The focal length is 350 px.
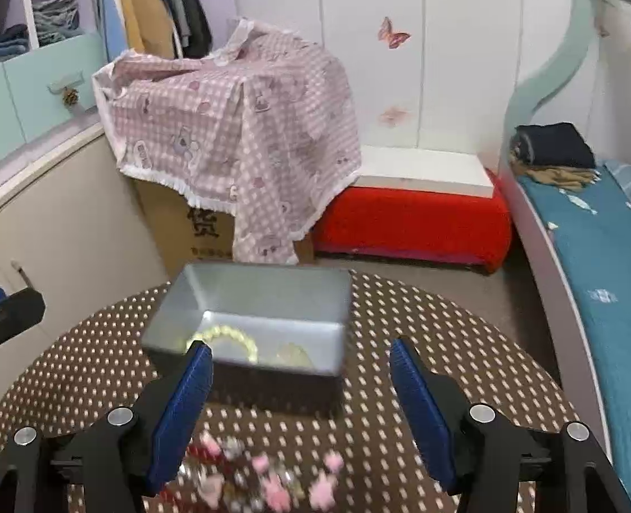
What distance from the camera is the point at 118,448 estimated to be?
58mm

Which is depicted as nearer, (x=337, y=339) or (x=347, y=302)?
(x=347, y=302)

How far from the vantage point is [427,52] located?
115.9 centimetres

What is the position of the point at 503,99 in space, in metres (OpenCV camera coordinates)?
(0.791, -0.652, 1.188)

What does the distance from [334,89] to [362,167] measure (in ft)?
1.046

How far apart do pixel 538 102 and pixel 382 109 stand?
0.691m

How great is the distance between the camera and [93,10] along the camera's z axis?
2.324 ft

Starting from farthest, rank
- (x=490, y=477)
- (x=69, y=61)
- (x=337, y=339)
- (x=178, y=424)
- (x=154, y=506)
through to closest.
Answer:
(x=69, y=61) > (x=337, y=339) > (x=154, y=506) > (x=178, y=424) > (x=490, y=477)

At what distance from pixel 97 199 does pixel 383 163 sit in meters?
1.022

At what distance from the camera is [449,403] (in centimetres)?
8.0

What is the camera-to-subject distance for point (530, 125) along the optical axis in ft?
3.779

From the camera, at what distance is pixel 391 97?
4.320 ft

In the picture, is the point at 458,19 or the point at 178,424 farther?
the point at 458,19

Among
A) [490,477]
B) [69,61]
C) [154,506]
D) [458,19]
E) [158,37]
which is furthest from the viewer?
[458,19]

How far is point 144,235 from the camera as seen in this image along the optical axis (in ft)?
3.387

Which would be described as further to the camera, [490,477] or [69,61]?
[69,61]

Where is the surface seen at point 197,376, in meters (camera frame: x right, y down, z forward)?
(-0.036, 0.037, 0.098)

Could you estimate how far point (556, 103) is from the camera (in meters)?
1.096

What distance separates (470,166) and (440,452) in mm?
1413

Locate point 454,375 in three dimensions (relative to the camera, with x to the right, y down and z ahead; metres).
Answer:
(0.114, 0.096, 0.255)

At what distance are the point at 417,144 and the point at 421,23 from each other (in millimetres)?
537

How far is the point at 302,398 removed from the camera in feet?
0.713

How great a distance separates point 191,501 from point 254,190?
2.130 feet
